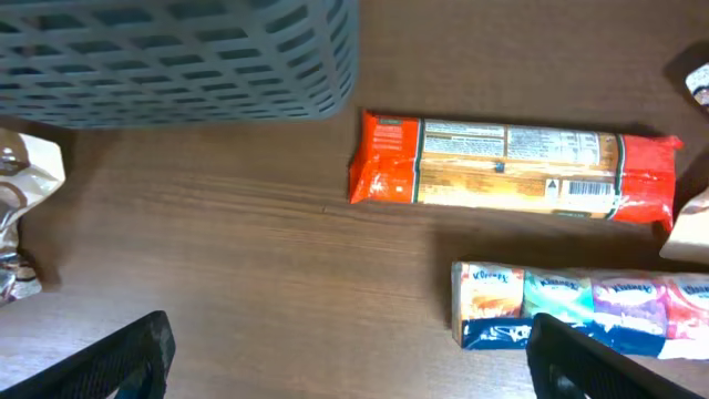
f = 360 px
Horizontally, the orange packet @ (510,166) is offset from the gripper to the right.
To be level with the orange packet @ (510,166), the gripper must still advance 25.0 cm.
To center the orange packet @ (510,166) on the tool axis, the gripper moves 14.9 cm right and 4.2 cm down.
